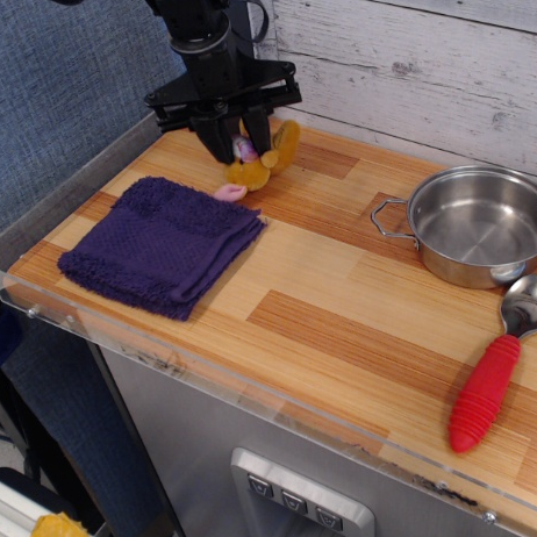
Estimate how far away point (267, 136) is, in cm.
50.2
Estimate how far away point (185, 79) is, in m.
0.477
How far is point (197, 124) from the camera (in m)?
0.480
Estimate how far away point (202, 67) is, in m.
0.445
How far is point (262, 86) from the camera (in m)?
0.480
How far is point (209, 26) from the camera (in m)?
0.418
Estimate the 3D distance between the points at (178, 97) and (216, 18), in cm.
6.8
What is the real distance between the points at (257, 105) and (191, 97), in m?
0.044
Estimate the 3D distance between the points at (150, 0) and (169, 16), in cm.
1.4
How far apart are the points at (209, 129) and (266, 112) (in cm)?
4.1
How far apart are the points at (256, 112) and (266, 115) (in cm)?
0.8
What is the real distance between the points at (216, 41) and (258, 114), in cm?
6.7
